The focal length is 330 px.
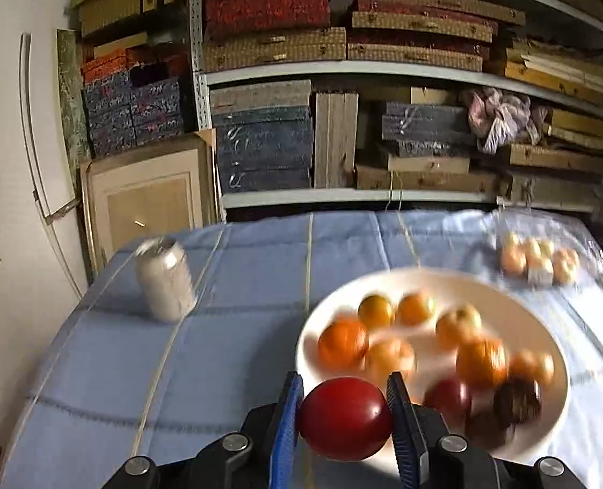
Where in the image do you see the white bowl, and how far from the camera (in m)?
(556,356), 0.233 m

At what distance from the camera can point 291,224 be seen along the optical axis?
0.58m

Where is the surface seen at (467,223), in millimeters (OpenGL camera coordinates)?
(300, 47, -550)

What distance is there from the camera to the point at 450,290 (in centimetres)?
35.4

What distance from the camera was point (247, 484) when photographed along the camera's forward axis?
0.06m

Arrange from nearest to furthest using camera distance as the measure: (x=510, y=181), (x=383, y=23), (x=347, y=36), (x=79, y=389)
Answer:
(x=79, y=389) < (x=383, y=23) < (x=347, y=36) < (x=510, y=181)

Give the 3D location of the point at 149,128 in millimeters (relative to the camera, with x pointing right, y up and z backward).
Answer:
(-675, 527, -1291)

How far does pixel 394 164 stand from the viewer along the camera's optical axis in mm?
1259

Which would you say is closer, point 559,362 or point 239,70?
point 559,362

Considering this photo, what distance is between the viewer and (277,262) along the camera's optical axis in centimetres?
48.1

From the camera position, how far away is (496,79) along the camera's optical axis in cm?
105.2

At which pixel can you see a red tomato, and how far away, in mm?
[345,418], 91 mm

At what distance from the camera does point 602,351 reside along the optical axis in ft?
0.84

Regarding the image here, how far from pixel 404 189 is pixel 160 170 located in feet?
3.21

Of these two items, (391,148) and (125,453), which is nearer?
(125,453)

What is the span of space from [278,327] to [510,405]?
0.25 m

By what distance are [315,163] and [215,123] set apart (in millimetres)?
446

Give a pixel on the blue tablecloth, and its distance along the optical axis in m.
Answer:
(102, 362), 0.320 m

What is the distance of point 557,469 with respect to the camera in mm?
47

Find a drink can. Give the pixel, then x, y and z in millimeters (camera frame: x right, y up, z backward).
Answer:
[165, 280], at (-157, -36, -356)

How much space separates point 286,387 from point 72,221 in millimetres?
1572
